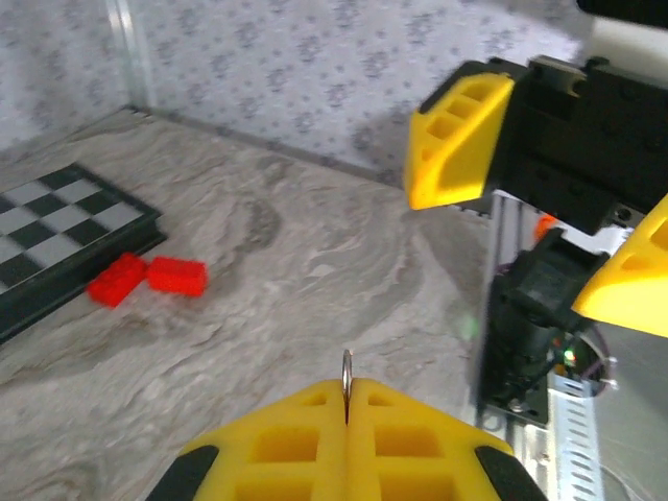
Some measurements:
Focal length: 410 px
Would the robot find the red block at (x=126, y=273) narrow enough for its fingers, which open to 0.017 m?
no
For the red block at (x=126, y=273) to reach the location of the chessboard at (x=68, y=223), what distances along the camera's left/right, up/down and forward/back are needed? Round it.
0.08 m to the left; 0.06 m up; 0.02 m forward
